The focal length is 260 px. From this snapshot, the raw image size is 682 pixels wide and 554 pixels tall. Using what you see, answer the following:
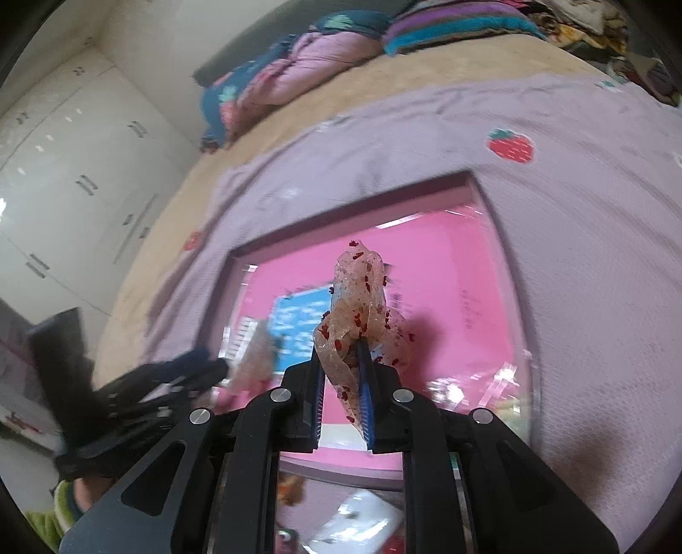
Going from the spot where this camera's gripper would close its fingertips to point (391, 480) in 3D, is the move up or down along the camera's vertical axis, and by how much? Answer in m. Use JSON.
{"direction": "down", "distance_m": 0.092}

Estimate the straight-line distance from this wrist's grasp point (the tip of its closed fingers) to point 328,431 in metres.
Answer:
0.094

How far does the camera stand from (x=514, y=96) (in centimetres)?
26.1

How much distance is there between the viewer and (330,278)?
0.262m

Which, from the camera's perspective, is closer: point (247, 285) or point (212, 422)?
point (212, 422)

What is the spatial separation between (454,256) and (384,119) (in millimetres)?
312

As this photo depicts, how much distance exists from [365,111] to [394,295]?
0.404 meters

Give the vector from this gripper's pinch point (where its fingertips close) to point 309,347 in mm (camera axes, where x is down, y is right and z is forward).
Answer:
(24, -27, 99)

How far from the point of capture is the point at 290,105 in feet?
3.039

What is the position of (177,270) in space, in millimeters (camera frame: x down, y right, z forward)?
(-18, -317, 447)

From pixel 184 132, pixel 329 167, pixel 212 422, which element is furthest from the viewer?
pixel 184 132

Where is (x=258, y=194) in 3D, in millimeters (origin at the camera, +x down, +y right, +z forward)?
(-159, -150, 455)

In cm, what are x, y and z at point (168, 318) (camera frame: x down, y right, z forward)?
(7.0, -30.9, 39.9)

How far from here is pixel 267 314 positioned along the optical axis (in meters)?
0.282

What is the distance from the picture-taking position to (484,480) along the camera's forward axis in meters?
0.041

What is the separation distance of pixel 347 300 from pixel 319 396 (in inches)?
1.99

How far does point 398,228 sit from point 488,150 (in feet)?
0.488

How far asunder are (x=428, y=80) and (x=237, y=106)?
2.871 feet

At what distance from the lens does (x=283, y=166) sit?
0.465 m

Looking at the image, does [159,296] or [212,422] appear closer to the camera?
[212,422]

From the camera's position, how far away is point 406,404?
7.1cm

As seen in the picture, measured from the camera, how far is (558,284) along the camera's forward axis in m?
0.141

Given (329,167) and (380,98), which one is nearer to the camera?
(329,167)

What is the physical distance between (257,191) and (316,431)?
0.475m

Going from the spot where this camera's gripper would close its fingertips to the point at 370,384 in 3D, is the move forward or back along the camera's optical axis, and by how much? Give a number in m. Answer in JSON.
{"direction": "back", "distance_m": 0.047}

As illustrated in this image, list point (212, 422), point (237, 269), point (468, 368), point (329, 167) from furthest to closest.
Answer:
point (329, 167) > point (237, 269) > point (468, 368) > point (212, 422)

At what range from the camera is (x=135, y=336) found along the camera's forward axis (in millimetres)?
523
